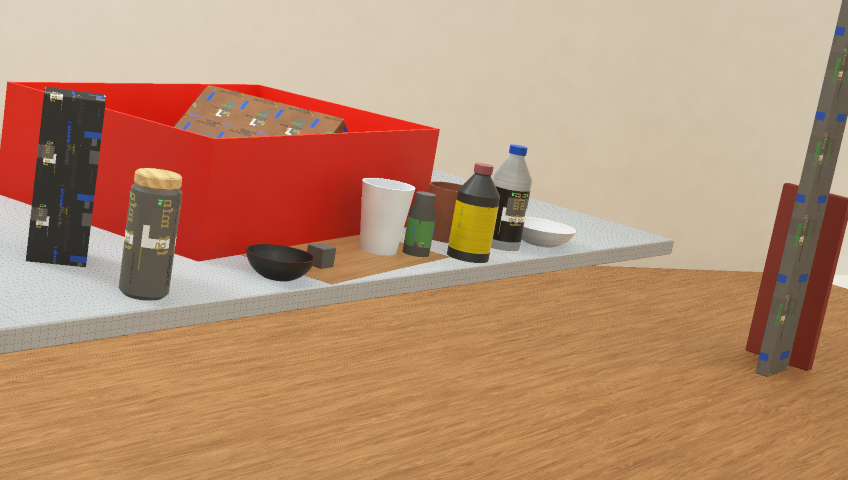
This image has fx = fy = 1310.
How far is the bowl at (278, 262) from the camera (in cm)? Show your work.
Real size ≈ 8.5 cm
Edges: (248, 259), (311, 266)
Size in the image = √((311 - 248)² + (266 - 259)²) = 63 px
Depth = focal length × real size / size in the image = 1310 × 8.5 / 63 = 176.7 cm
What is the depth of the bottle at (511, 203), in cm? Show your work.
Real size ≈ 17.7 cm
Edges: (510, 250), (513, 144)
Size in the image = √((513 - 510)² + (250 - 144)²) = 106 px
Depth = focal length × real size / size in the image = 1310 × 17.7 / 106 = 218.7 cm
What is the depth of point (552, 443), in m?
3.392
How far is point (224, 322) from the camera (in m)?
3.935
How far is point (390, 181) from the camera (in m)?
2.054
